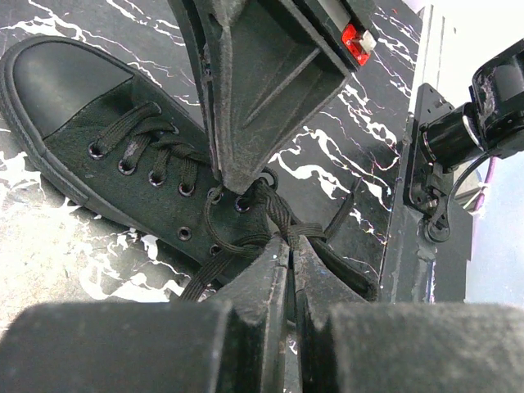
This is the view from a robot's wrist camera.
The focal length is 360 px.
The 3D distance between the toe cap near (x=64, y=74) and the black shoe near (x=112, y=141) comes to 0.043 m.
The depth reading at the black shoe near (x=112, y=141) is 0.184 m.
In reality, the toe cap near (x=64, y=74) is 0.048 m wide.
